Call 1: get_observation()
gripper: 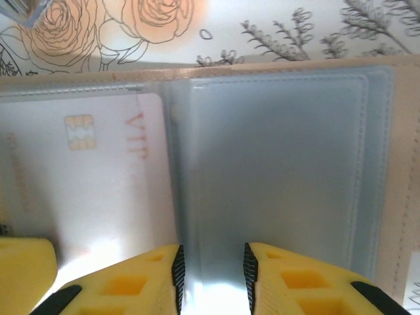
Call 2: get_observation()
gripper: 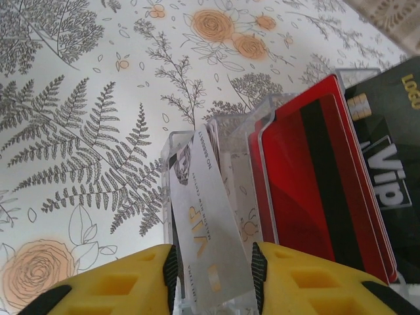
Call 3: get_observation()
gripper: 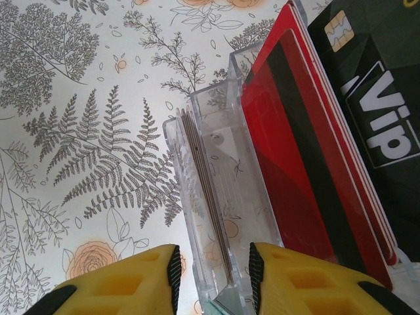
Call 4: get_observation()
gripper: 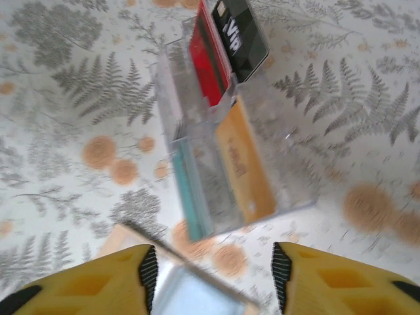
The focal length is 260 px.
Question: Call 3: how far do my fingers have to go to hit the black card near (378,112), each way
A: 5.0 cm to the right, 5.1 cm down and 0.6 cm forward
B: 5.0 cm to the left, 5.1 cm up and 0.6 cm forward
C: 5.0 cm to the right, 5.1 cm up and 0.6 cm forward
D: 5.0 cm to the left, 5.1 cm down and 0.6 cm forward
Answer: C: 5.0 cm to the right, 5.1 cm up and 0.6 cm forward

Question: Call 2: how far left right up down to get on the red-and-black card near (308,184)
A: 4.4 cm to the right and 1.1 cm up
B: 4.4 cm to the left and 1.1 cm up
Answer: A: 4.4 cm to the right and 1.1 cm up

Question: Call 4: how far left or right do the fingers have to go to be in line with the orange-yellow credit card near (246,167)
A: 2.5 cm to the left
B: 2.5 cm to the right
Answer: B: 2.5 cm to the right

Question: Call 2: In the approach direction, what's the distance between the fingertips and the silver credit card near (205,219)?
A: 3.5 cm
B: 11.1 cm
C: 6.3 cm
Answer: A: 3.5 cm

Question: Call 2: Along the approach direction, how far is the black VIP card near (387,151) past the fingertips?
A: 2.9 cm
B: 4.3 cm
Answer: A: 2.9 cm

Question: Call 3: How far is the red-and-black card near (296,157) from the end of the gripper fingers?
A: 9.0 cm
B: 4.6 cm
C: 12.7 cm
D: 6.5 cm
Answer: B: 4.6 cm

